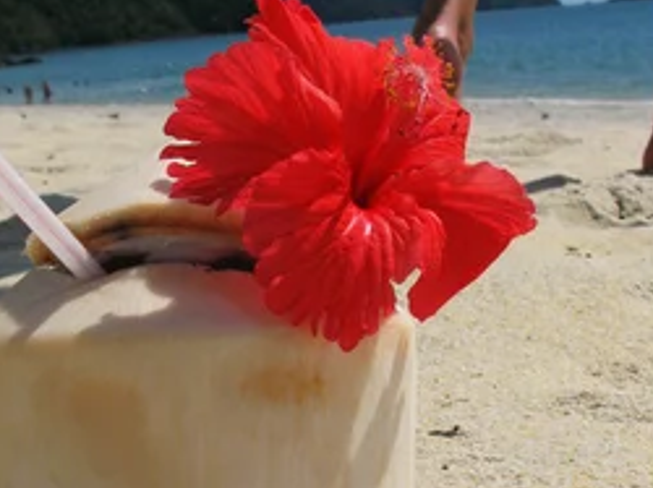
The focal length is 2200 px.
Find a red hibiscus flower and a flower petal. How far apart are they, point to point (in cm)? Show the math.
Red hibiscus flower: pixel (340, 170), depth ≈ 60.0 cm
Flower petal: pixel (327, 246), depth ≈ 58.8 cm
Gap across the image ≈ 2.1 cm
Depth gap = 60.0 - 58.8 = 1.2 cm
Straight-line distance = sqrt(gap across the image^2 + depth gap^2) = sqrt(2.1^2 + 1.2^2) = 2.4 cm
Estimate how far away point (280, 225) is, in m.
0.591
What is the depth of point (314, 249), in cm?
58.8
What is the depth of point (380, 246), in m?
0.593
